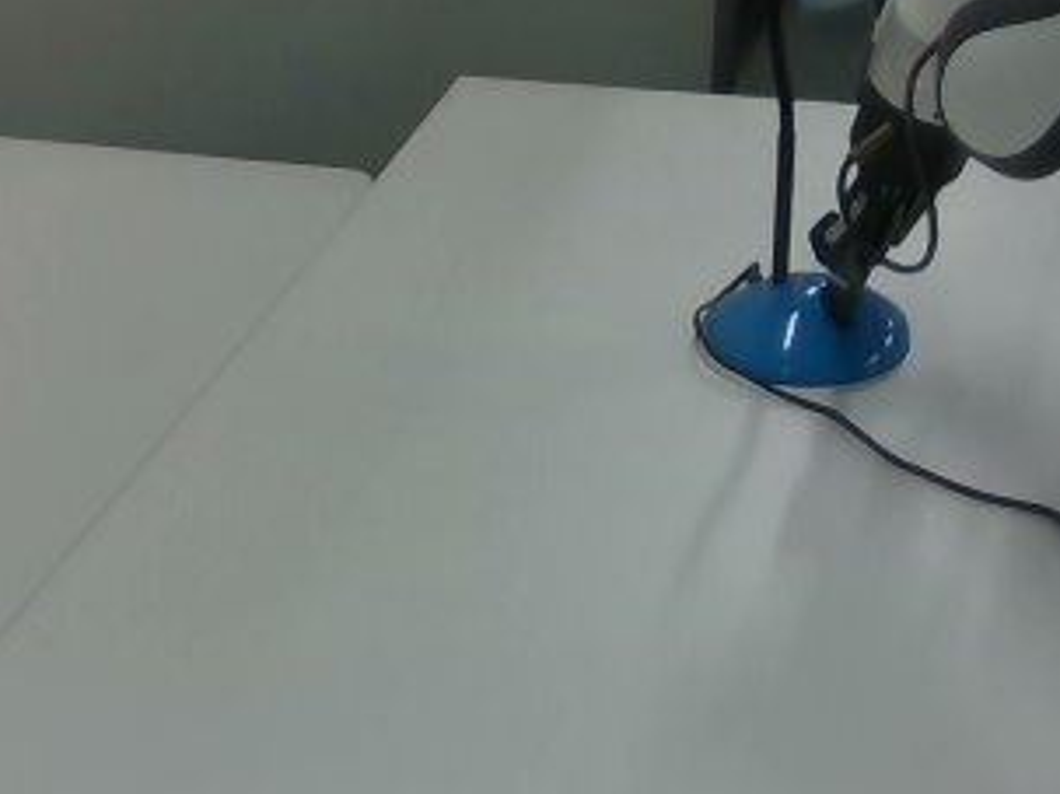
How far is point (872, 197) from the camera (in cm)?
133.1
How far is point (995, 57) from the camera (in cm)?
111.1
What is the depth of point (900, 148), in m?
1.299
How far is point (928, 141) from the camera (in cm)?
128.9
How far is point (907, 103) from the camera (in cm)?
126.9
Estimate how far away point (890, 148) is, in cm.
130.4
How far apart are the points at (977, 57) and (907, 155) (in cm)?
18.2
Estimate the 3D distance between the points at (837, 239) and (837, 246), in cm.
0.5
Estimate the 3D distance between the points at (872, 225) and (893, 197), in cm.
2.1
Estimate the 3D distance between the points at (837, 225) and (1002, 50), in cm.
24.1
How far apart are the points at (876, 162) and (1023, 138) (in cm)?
19.9
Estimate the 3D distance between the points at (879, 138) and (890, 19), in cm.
7.4
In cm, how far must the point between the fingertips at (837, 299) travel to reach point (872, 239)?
7.1
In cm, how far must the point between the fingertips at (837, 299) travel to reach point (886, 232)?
8.5
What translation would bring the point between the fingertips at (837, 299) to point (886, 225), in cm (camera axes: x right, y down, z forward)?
1.1, -3.3, -8.5
